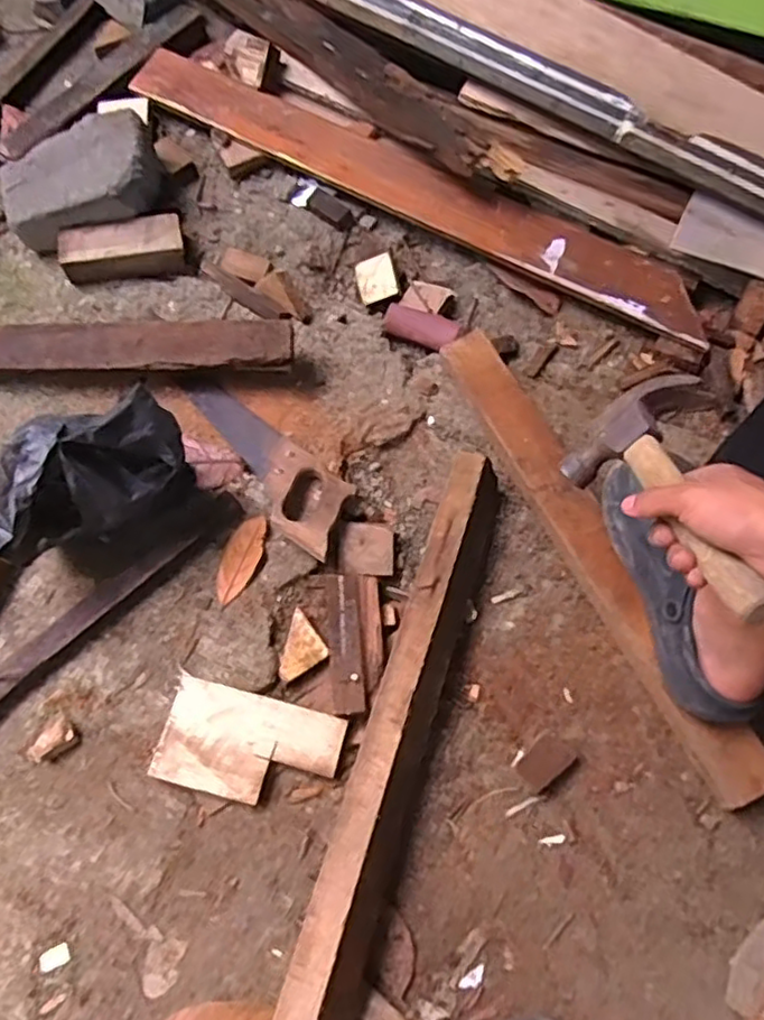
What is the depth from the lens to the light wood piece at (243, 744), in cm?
70.6
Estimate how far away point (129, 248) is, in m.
0.918
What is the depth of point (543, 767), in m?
0.696
